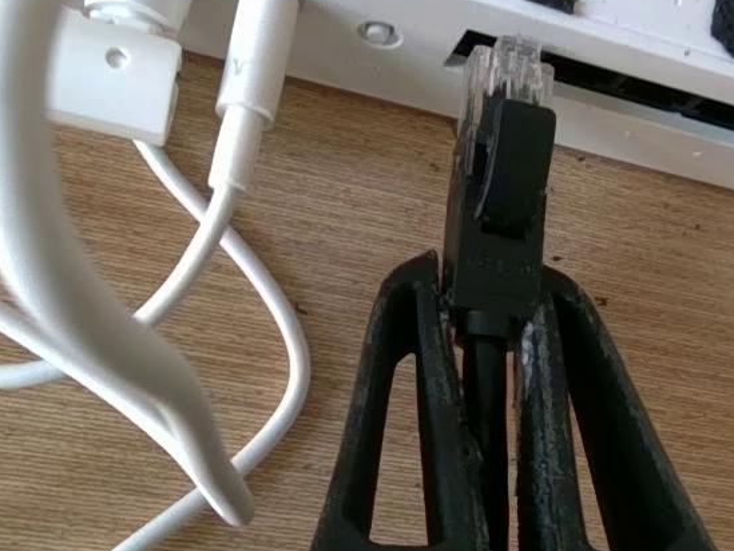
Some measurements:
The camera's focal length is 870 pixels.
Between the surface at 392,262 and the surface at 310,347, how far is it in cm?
2.0 centimetres

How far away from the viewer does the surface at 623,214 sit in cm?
16.0 centimetres

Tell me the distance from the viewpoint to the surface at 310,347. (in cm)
14.0 centimetres

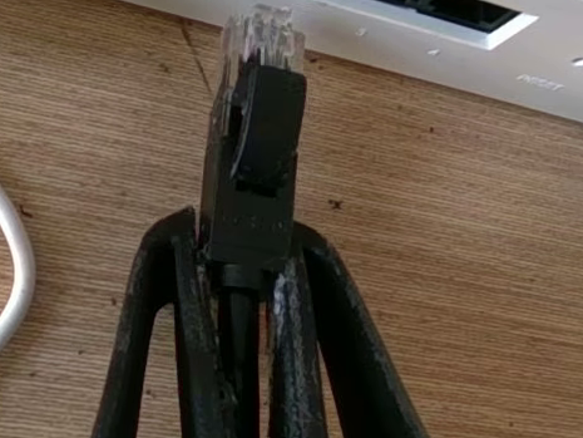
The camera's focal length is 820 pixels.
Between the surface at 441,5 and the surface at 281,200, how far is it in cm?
5.4 centimetres

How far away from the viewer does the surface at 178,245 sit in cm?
11.3 centimetres

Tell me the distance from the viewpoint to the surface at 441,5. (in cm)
14.5 centimetres

